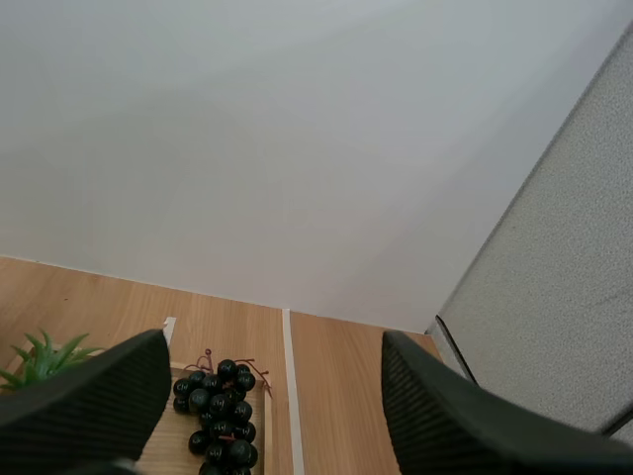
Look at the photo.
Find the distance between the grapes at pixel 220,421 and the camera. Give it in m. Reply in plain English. The range from the camera to the grapes at pixel 220,421 is 0.358 m.
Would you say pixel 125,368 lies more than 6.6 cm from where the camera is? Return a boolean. true
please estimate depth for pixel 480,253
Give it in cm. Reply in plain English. The camera sees pixel 480,253 at a depth of 59.9 cm.
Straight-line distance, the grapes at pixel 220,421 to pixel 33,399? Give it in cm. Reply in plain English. As the crow flies, the grapes at pixel 220,421 to pixel 33,399 is 32.4 cm.
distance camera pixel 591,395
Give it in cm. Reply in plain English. The camera sees pixel 591,395 at a depth of 40.8 cm.
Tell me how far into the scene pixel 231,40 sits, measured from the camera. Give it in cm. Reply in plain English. From where the picture was taken, pixel 231,40 is about 39.9 cm away.
